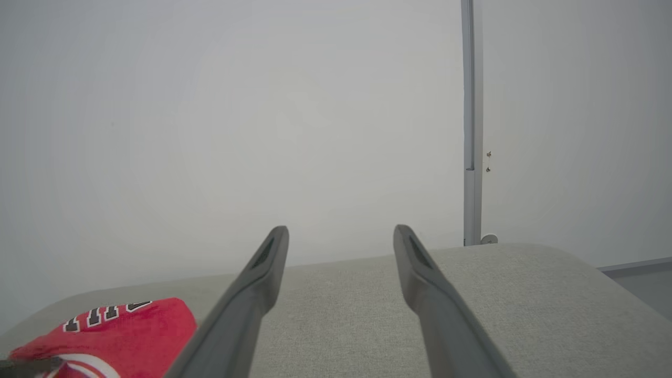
[request] How far is the garment seen at (111, 331) away from the spot at pixel (293, 212) in cm?
[reply] Straight line: 39.7 cm.
[request] If I'm looking through this camera, how far away is the garment seen at (111, 331) in cm?
[reply] It's roughly 27.3 cm from the lens.
[request] How far from the camera would you say the spot at pixel (125, 265) is in cm?
[reply] I'd estimate 67.9 cm.
[request] Can you tell how far the spot at pixel (566, 85) is from the camera in cm?
[reply] It's about 56.5 cm away.
[request] what is distance of the spot at pixel (293, 212) to the camera
Answer in cm.
[reply] It's 63.0 cm away.
[request] I'd like the distance from the camera to the spot at pixel (536, 207). Answer in cm.
[reply] It's roughly 65.7 cm from the lens.
[request] Estimate how far from the lens the spot at pixel (616, 60) is. Answer in cm.
[reply] Looks like 54.9 cm.
